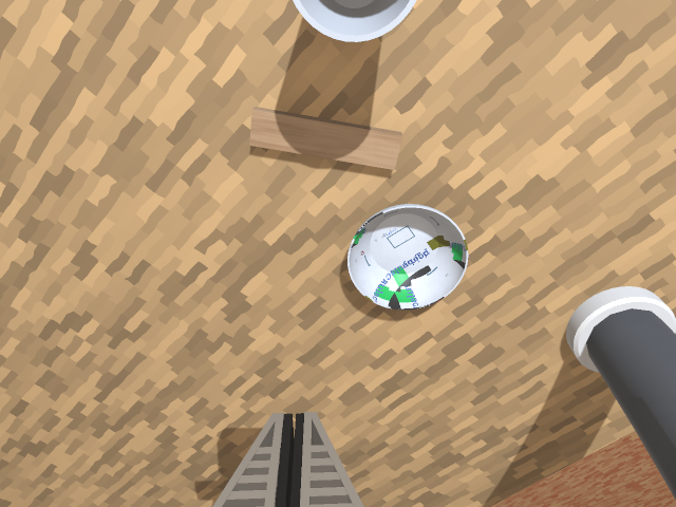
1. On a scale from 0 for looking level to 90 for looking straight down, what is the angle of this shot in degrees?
61
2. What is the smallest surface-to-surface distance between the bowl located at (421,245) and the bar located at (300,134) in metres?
0.03
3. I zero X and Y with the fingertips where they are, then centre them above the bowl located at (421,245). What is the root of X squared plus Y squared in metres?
0.10
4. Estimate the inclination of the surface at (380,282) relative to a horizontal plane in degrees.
51
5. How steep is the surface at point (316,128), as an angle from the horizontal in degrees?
0
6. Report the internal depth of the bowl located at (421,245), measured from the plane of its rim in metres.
0.03
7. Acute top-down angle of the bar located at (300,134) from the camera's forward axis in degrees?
84
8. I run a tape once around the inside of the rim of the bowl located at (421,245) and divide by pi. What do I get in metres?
0.09
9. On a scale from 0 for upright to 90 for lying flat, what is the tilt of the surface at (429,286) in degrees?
34
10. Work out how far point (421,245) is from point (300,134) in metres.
0.14
